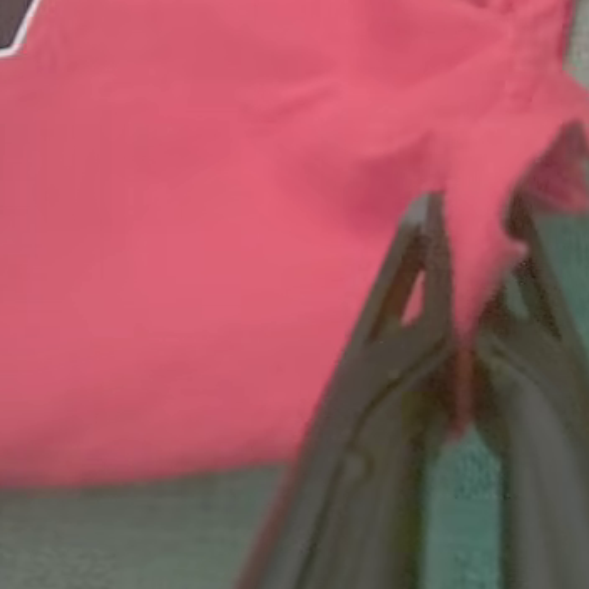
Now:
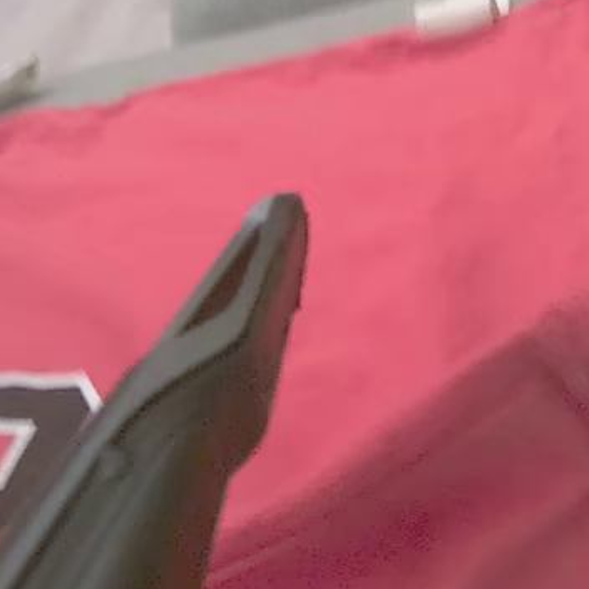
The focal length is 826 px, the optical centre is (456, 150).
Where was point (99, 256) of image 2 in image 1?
out of view
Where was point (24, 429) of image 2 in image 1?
out of view
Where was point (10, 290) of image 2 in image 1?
out of view
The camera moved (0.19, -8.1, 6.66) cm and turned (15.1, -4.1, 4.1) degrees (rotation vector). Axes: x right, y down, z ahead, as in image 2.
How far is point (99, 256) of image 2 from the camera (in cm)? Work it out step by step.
In image 1: out of view, so can't triangulate
Depth ≈ 23.7 cm
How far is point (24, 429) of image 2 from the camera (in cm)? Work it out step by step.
In image 1: out of view, so can't triangulate
Depth ≈ 19.6 cm
